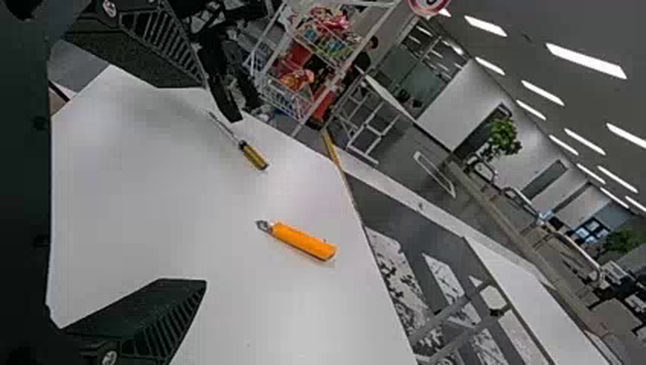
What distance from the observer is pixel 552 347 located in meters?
1.003

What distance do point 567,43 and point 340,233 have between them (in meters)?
5.181

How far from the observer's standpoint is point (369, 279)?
633 mm

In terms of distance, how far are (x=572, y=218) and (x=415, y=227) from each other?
612.8cm

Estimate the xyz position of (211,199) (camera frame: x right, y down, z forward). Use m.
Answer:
(-0.183, 0.030, 0.517)

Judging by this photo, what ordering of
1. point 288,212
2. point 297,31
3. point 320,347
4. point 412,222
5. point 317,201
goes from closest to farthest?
point 320,347 → point 288,212 → point 317,201 → point 297,31 → point 412,222

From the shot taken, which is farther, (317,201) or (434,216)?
(434,216)

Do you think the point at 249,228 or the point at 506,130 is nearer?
the point at 249,228

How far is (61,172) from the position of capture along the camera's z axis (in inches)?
15.22

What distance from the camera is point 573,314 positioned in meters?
4.897

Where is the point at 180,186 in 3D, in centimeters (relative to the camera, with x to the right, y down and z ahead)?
(-22.3, 0.8, 49.8)

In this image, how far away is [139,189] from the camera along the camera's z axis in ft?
1.446

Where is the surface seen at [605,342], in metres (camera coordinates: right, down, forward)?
(3.953, 2.316, 4.689)

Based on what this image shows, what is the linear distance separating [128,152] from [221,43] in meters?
0.265

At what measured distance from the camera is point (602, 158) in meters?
6.968

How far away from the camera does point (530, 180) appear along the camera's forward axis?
7266 millimetres

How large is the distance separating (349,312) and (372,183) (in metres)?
3.050

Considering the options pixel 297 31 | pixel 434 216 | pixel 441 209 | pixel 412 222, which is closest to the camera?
pixel 297 31

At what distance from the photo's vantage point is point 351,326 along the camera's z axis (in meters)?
0.500

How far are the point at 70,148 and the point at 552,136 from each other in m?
8.259

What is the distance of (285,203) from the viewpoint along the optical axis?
0.651m

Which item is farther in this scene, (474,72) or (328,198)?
(474,72)

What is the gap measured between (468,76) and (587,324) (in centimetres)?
480.9
